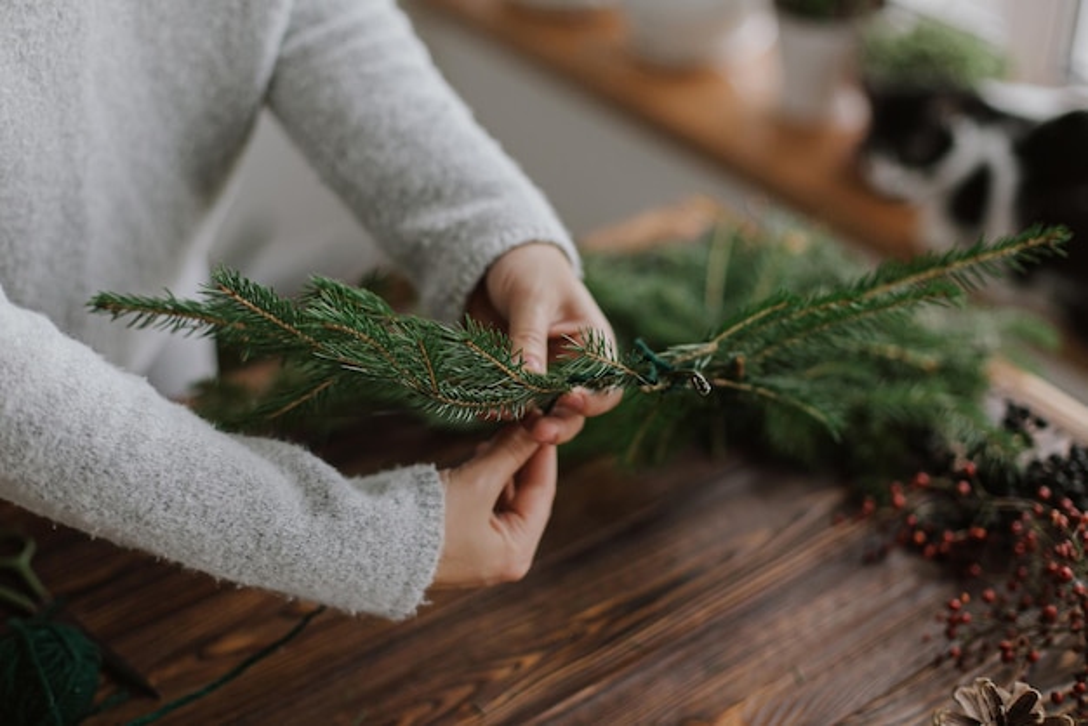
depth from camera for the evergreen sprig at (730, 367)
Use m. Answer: ~1.107 meters.
